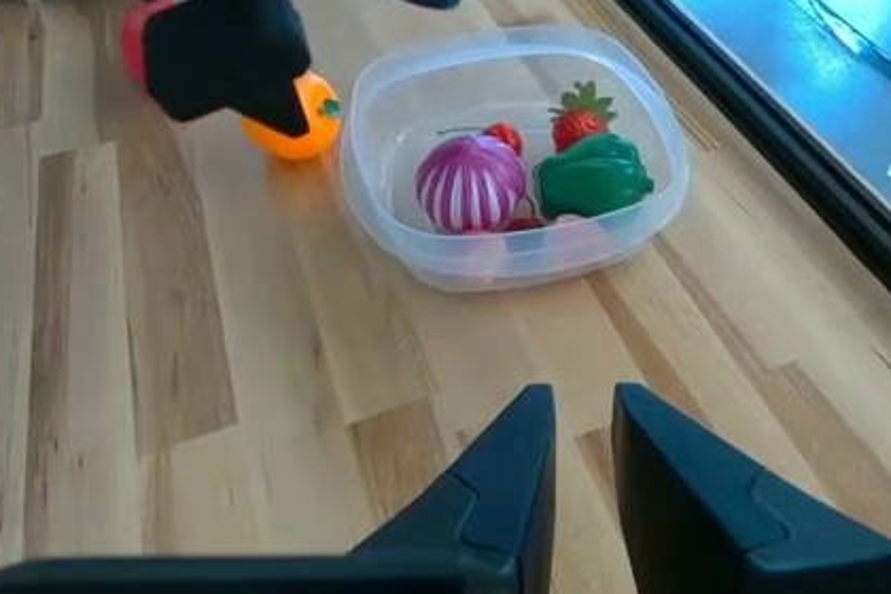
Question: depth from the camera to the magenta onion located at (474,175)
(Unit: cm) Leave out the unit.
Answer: 34.7

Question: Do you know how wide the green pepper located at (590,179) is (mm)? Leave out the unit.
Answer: 55

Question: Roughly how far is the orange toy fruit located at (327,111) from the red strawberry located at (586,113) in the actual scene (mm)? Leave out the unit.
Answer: 149

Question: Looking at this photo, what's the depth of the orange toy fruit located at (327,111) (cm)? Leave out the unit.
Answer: 39.8

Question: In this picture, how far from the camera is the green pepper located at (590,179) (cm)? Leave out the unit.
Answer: 34.6

